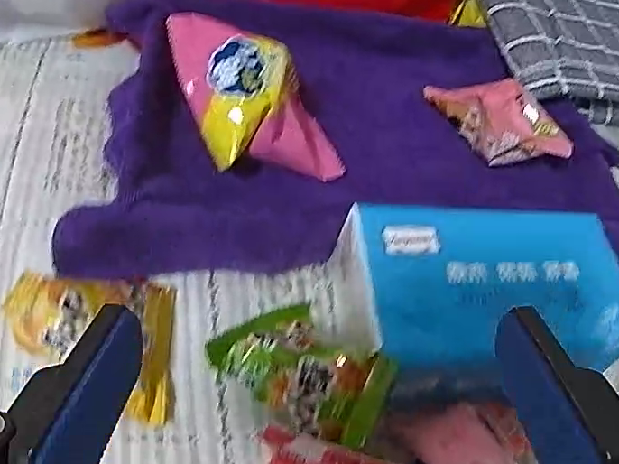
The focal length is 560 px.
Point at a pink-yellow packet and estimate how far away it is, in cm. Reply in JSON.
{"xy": [239, 96], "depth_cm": 31.2}
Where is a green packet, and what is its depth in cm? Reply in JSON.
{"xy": [302, 375], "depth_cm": 21.7}
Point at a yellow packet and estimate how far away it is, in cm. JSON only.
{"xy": [159, 342], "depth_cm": 25.6}
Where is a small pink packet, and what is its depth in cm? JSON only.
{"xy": [496, 118], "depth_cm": 36.4}
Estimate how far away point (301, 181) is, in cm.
34.1
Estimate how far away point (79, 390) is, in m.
0.080
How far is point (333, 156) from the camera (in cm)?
35.1
